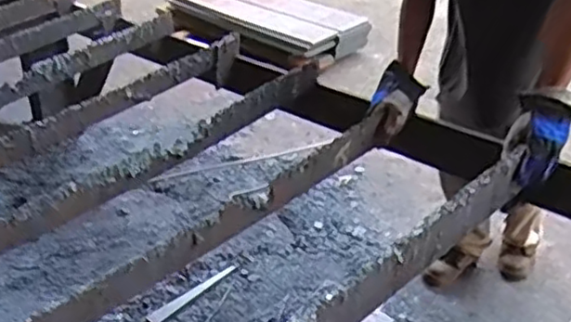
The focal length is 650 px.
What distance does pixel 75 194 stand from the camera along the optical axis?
137.6 cm

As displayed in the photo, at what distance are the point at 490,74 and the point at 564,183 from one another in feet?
1.024

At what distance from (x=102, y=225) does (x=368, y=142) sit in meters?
1.208

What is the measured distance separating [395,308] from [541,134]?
31.66 inches

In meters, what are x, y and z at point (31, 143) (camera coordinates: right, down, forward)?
(-0.640, -0.050, 1.574)

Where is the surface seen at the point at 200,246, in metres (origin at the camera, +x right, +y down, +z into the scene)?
(-0.173, 0.173, 1.308)

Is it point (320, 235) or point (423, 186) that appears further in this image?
point (423, 186)

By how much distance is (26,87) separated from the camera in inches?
72.18

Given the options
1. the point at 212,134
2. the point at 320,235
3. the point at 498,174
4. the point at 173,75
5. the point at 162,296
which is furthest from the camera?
the point at 320,235

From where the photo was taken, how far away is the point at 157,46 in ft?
7.654

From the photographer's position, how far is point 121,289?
1.170 m

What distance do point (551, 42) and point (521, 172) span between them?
295 mm

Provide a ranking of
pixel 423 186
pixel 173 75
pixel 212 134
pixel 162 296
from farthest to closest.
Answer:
pixel 423 186 → pixel 162 296 → pixel 173 75 → pixel 212 134

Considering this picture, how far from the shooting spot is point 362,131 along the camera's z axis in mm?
1638

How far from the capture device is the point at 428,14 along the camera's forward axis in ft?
5.807

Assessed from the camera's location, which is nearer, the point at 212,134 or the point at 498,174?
the point at 498,174

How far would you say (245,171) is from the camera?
2.728 metres

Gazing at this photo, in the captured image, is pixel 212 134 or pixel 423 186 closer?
pixel 212 134

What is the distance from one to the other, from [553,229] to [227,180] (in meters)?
1.225

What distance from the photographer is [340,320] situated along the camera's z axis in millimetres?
1149

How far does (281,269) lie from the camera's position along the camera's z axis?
2275 mm

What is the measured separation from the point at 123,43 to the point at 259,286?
3.076 ft

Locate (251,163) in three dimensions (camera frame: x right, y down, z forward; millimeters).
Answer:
(-151, 14, 2763)
